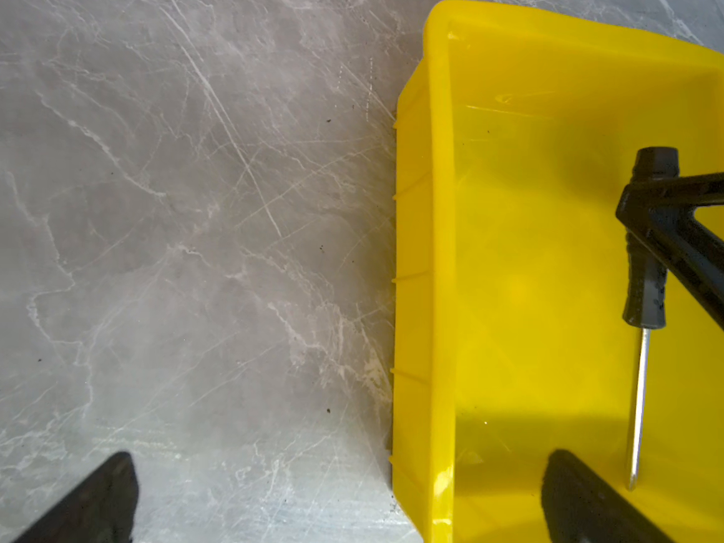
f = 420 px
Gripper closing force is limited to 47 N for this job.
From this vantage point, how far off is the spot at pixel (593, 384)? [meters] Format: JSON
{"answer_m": 0.271}

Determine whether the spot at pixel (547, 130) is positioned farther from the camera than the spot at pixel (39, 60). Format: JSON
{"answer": true}

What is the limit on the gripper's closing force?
The closing force is limited to 47 N.

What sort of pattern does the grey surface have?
It has a marble-like pattern of thin, pale veins.

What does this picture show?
A black-handled screwdriver lies in a yellow plastic bin on a grey marbled surface, with dark gripper parts in view.

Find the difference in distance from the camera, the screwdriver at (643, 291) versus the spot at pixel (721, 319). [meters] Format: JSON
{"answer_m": 0.043}

